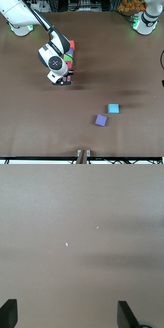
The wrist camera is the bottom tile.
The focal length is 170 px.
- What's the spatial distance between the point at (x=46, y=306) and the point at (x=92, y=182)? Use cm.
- approx. 35.5 centimeters
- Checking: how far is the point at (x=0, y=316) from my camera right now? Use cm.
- approx. 11.8 centimeters
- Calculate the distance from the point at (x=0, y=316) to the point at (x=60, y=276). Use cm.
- approx. 34.3 centimeters
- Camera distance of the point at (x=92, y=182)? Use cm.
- approx. 40.9 centimeters
